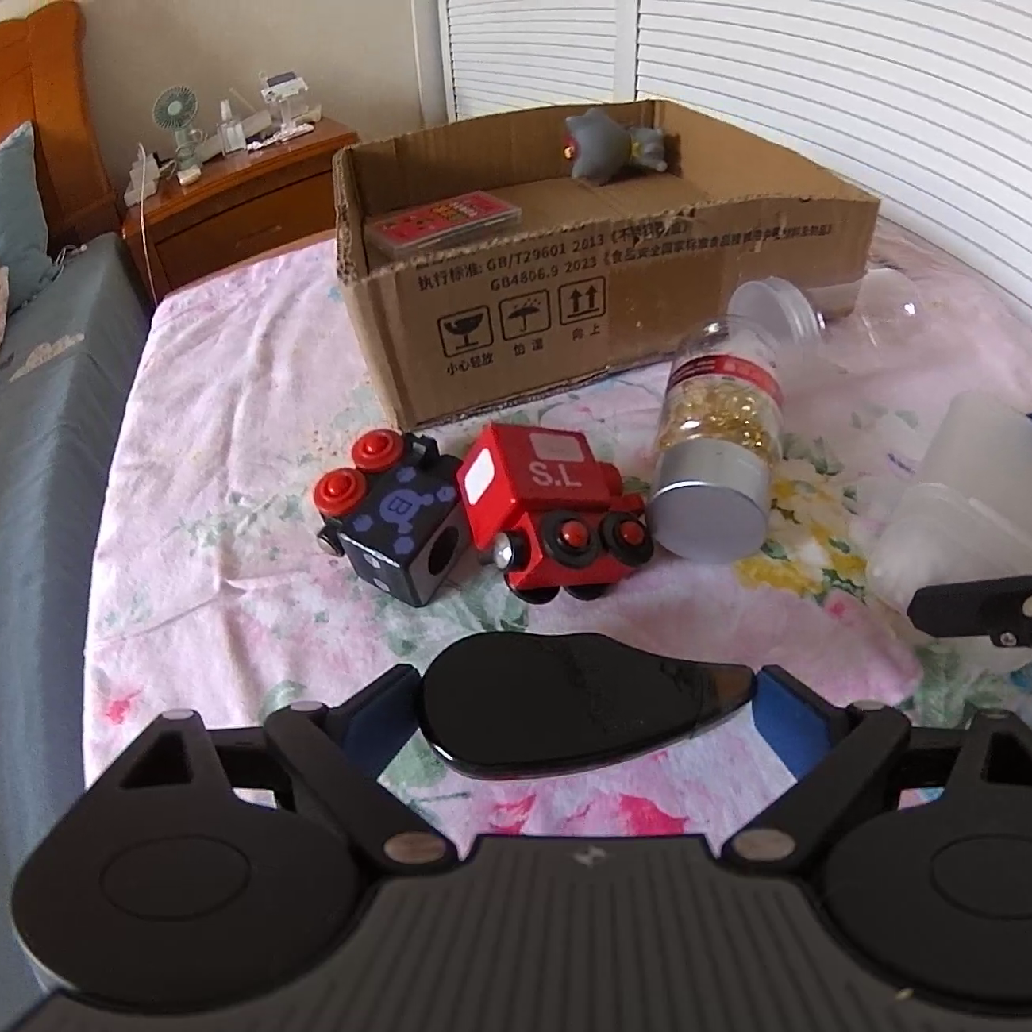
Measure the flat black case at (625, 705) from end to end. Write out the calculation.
Real size ≈ 7.9 cm
Edge pixels: (418, 705), (744, 705)
Size in the image = 744 − 418 = 326 px
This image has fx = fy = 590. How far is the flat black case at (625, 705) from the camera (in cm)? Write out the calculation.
Depth = focal length × real size ÷ size in the image = 590 × 7.9 ÷ 326 = 14.3 cm
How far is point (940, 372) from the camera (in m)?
0.268
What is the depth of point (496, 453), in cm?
16.7
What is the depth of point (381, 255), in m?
0.308
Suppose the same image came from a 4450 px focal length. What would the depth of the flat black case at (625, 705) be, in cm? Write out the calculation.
Depth = focal length × real size ÷ size in the image = 4450 × 7.9 ÷ 326 = 107.8 cm
